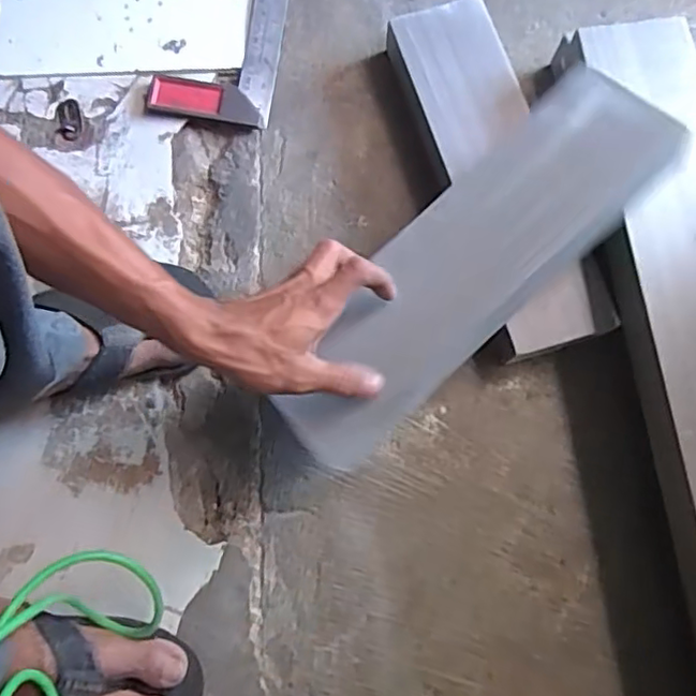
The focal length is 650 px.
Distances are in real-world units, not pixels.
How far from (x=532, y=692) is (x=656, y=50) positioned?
1.859 feet

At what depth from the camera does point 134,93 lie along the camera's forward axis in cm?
66.4

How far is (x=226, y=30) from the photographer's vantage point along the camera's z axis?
67.4 cm

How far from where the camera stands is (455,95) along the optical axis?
614 millimetres

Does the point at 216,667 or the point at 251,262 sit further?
the point at 251,262

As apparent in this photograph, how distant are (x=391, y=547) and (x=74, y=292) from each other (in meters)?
0.351

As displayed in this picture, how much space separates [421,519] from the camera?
0.602m

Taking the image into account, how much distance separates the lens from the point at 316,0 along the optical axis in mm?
705

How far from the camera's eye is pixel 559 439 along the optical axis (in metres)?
0.621

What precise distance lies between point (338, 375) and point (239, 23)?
17.59 inches

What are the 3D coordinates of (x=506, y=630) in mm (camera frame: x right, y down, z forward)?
(135, 240, 587)

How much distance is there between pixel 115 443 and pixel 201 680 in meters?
0.212

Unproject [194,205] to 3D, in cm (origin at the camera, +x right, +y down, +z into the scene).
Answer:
(-16.0, -14.9, 65.6)

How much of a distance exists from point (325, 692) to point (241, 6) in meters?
0.682

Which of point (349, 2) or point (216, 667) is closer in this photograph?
point (216, 667)

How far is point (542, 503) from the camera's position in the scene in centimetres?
60.7

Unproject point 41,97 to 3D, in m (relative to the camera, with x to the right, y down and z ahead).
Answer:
(-0.329, -0.269, 0.659)

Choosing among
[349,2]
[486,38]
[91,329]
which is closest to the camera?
[91,329]

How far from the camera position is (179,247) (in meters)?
0.642

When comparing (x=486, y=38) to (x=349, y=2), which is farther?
(x=349, y=2)

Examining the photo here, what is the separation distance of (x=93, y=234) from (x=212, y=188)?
0.266 metres

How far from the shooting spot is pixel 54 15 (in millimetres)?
674

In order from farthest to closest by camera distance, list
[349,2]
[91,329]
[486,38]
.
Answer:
[349,2] > [486,38] > [91,329]
